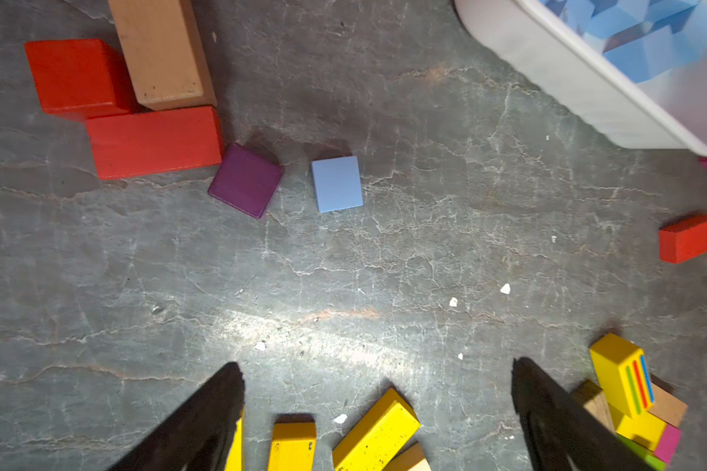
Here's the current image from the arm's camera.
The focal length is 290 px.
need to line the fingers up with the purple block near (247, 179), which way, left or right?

Compared with the jaws, the purple block near (247, 179) is off to the left.

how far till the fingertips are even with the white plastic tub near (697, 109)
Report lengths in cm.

Measured along the approach axis, the fingertips are short of the white plastic tub near (697, 109) by 18.2 centimeters.

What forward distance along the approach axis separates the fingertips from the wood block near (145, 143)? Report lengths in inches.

Ignoring sideways offset, the wood block near (145, 143) is ahead of the fingertips along the gripper's pointing direction by 3.5 inches.

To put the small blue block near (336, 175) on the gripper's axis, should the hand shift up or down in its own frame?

In the gripper's frame, the vertical direction toward the small blue block near (336, 175) is up.

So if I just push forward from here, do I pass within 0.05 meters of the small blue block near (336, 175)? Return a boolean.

True

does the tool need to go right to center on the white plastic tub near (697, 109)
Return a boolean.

True

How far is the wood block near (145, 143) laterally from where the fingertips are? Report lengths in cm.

Centering the tool tip on the wood block near (145, 143) calls for a sideways translation of 12.2 centimeters to the left.

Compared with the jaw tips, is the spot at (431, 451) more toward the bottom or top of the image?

The spot at (431, 451) is closer to the bottom edge than the jaw tips.

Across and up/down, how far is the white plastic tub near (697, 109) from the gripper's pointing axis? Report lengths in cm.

In the gripper's frame, pointing the fingers straight at the white plastic tub near (697, 109) calls for a shift of 25.9 centimeters to the right and 4.9 centimeters up.

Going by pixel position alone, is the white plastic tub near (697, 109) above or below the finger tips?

In the image, the white plastic tub near (697, 109) is above the finger tips.

